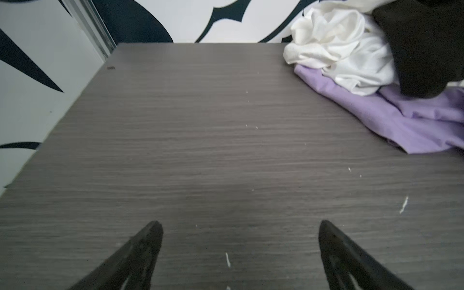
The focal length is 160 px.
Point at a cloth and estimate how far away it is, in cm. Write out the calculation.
Position in the image: (339, 42)
Opposite edges: (295, 21), (394, 66)
Span in pixels = √((394 - 295)² + (66 - 21)²) = 109 px
Physical span ≈ 16.0 cm
Depth = focal length × physical span / span in pixels = 160 × 16.0 / 109 = 23.5 cm
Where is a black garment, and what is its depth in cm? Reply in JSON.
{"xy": [423, 26], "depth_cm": 19.6}
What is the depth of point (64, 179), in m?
0.187
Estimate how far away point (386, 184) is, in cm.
18.0
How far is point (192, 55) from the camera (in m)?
0.347
